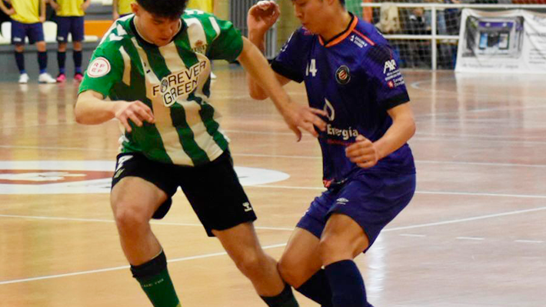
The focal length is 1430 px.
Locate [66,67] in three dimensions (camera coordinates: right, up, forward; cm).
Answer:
(-382, 159, 2656)

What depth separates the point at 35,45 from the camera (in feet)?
83.4

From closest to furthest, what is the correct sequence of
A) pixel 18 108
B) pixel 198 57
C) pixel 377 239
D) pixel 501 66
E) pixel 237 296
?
pixel 198 57 → pixel 237 296 → pixel 377 239 → pixel 18 108 → pixel 501 66

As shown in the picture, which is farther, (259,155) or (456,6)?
(456,6)

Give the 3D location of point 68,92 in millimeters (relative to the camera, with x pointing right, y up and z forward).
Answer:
(-2996, 891, 21057)

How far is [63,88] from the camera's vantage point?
22.1 meters

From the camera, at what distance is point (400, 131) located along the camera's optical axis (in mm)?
4815

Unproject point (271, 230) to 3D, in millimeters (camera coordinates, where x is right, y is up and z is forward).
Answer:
(-11, -453, 8435)

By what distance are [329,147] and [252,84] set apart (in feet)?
1.57

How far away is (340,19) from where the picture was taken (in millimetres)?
5044

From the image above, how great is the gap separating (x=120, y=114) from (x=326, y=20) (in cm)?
85

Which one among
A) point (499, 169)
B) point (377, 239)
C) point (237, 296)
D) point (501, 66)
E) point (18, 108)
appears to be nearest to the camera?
point (237, 296)

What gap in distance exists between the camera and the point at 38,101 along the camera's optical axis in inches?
753

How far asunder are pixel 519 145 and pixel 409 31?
16185 millimetres

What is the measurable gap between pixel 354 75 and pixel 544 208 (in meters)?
4.59

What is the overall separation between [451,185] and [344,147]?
5.62m

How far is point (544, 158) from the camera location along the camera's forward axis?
12.5 metres

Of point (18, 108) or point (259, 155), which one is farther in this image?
point (18, 108)

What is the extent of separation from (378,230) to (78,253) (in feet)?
9.79

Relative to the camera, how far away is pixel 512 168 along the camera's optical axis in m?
11.7

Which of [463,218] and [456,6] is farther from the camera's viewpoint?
[456,6]

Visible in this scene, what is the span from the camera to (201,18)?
5.35 meters

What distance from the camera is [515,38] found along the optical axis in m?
27.8
